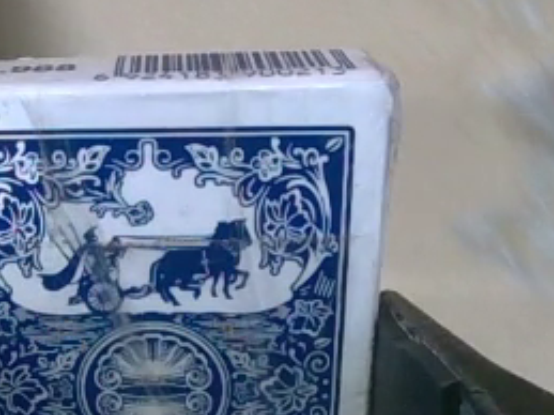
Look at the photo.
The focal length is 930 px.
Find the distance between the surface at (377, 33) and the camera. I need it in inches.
About 10.1 inches

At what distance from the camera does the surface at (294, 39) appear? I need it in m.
About 0.260 metres

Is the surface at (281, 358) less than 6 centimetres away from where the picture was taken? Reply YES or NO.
NO

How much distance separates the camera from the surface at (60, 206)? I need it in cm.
About 11.4 centimetres

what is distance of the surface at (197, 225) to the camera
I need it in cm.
About 11.8 centimetres

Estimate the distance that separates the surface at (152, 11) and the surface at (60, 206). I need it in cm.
About 16.1 centimetres

